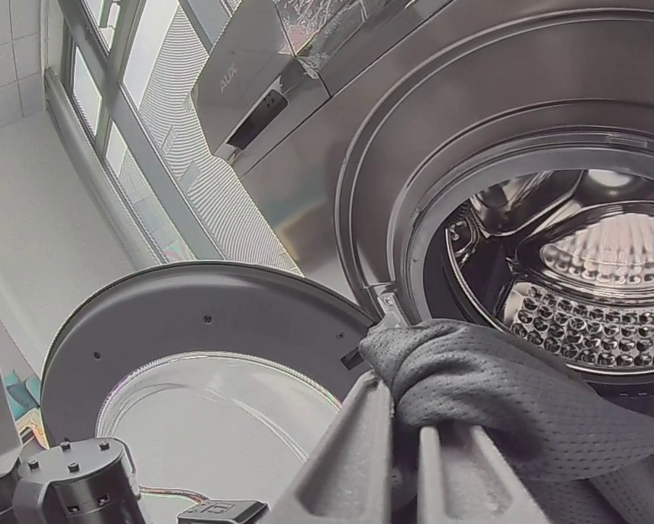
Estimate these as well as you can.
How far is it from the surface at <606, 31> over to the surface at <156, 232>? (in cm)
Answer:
370.3cm.
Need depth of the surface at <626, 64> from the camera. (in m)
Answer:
0.131m.
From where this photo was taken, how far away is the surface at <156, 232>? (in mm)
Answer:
3406mm.
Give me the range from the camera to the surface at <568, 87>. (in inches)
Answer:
6.3in.
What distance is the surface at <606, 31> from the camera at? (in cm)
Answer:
12.6cm.
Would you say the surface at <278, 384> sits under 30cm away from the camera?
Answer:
Nope.
